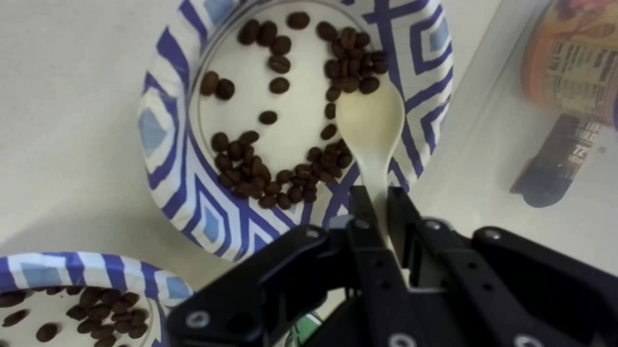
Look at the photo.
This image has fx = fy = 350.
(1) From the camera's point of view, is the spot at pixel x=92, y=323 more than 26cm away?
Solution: No.
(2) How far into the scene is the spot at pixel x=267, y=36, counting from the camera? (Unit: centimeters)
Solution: Approximately 16cm.
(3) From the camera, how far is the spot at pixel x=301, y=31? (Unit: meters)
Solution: Approximately 0.17m.
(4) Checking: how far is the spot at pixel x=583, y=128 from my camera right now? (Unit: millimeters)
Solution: Approximately 272mm.
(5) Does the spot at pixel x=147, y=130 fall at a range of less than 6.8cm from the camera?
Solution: No.
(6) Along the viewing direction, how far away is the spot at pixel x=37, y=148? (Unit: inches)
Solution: Approximately 5in.
